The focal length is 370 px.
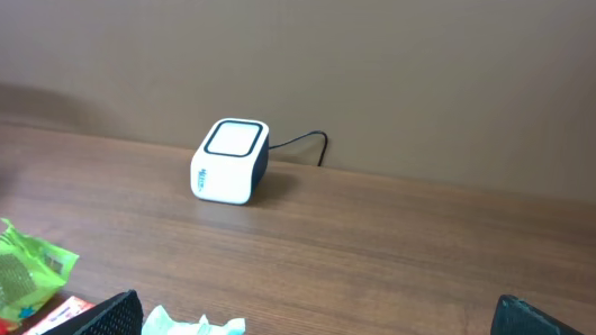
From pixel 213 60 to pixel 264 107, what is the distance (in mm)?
115

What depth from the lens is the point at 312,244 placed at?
432 millimetres

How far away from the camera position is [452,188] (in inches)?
22.64

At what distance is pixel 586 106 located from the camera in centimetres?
49.5

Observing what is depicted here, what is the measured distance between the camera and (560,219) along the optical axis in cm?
49.5

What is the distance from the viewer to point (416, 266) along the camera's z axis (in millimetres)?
397

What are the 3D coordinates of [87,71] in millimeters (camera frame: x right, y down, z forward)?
(-390, -178, 699)

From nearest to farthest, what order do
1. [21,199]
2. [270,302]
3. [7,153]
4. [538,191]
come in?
[270,302] → [21,199] → [538,191] → [7,153]

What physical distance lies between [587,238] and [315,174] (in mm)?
393

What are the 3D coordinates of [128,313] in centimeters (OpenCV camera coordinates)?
(-4.1, 3.6, 9.0)

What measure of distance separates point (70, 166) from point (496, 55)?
68.2 centimetres

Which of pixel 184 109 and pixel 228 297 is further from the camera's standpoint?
pixel 184 109

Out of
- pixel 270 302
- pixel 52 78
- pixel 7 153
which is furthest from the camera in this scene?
pixel 52 78

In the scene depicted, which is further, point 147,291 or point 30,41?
point 30,41

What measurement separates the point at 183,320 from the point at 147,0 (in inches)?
20.44

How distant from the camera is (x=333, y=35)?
55.2 centimetres

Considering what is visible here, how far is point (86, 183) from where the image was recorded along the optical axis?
0.563 m

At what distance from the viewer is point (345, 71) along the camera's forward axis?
0.569 meters

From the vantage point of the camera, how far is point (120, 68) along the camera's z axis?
2.222ft

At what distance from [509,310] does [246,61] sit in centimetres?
57.9

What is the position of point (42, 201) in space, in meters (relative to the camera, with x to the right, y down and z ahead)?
(-0.348, 0.047, 0.511)

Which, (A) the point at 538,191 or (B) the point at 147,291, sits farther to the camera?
(A) the point at 538,191

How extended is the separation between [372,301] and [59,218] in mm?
401
